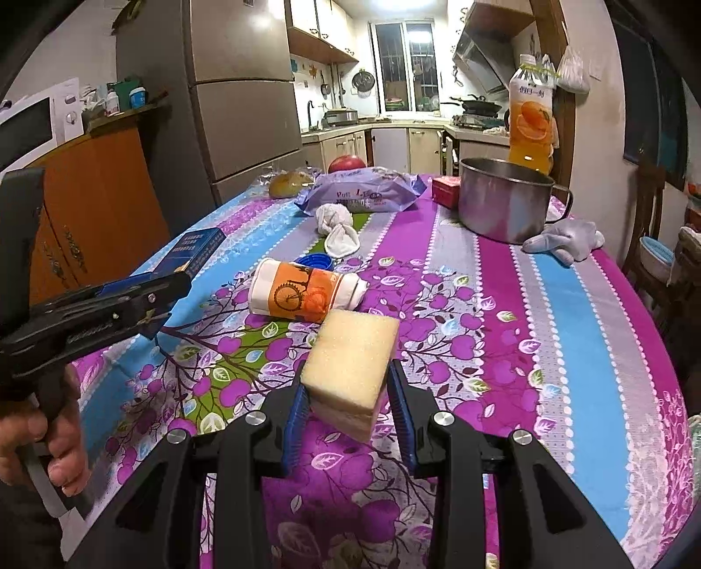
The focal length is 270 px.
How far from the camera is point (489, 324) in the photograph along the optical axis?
0.650 feet

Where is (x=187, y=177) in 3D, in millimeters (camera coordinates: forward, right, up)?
(724, -551, 410)

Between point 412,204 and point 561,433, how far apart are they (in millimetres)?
383

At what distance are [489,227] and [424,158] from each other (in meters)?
2.643

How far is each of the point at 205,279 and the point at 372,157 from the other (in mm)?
2801

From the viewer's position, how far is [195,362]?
0.644 ft

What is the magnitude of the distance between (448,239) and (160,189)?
104.0 centimetres

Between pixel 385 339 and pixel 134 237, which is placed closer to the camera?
pixel 385 339

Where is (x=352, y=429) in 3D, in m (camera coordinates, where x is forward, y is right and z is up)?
(0.110, 0.001, -0.059)

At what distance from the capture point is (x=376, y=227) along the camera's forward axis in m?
0.352

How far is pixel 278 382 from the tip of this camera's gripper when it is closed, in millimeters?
73

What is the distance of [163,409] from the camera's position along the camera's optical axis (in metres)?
0.159

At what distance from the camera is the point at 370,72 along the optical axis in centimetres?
232.5

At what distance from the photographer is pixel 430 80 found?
230.8cm

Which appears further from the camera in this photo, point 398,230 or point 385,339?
point 398,230

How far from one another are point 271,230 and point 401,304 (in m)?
0.246

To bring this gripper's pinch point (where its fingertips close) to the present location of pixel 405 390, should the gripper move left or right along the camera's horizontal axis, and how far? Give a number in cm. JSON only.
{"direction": "right", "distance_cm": 1.8}

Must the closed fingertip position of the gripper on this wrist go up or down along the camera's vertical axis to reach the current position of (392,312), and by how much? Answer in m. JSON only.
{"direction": "up", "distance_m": 0.025}

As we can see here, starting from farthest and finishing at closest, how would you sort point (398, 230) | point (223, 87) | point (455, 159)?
1. point (455, 159)
2. point (223, 87)
3. point (398, 230)

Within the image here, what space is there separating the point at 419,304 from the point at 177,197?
96.7 centimetres

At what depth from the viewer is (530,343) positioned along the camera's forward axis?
0.579 feet

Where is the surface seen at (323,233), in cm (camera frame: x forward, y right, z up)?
(33.5, -3.4, 8.3)

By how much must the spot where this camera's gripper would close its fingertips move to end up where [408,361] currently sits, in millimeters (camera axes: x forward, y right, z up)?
(53, 40, -8)

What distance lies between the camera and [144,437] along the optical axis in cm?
13.8

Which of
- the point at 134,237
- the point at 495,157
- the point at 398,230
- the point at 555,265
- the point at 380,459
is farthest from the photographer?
the point at 495,157

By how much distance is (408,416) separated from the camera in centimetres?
7.7

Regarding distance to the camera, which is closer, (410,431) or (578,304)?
(410,431)
